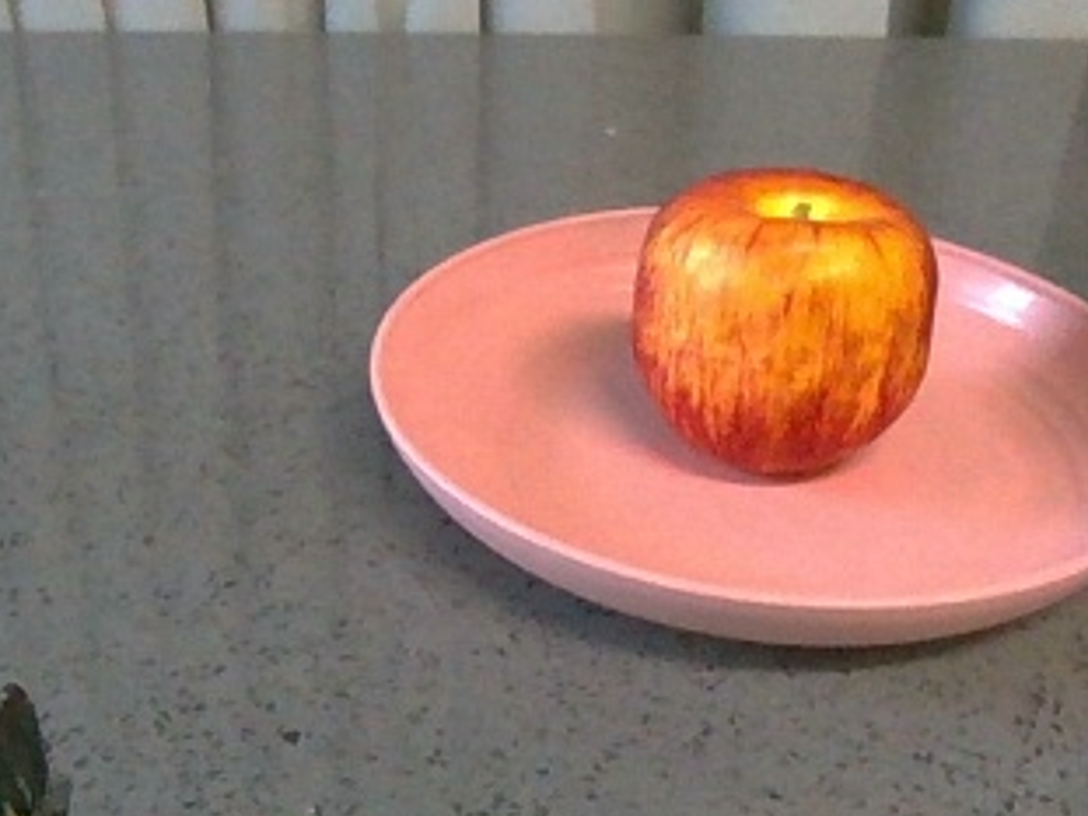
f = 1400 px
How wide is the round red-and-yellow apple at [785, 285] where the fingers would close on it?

About 6.5 centimeters

